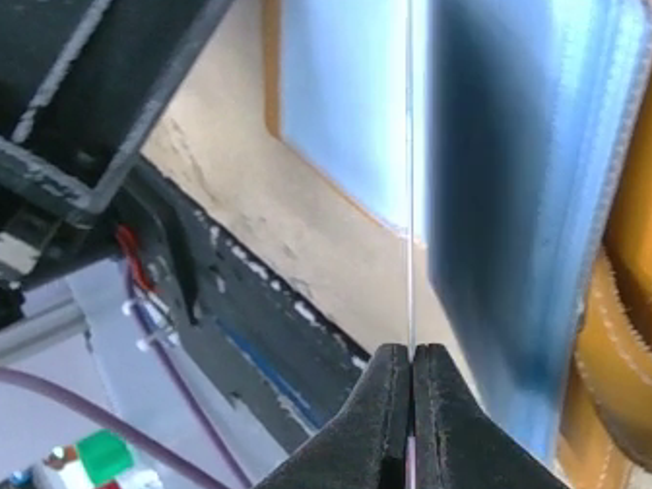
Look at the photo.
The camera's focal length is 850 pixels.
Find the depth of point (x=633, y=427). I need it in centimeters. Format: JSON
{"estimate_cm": 11.4}

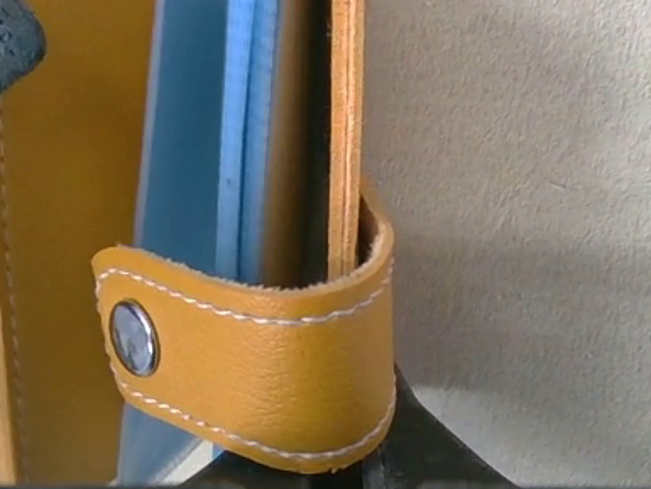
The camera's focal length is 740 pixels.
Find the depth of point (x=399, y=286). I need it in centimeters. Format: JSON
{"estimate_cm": 15.6}

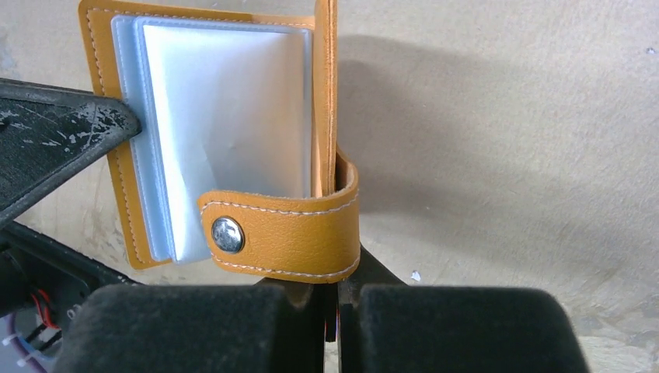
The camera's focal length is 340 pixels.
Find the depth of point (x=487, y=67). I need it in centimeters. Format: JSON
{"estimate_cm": 14.8}

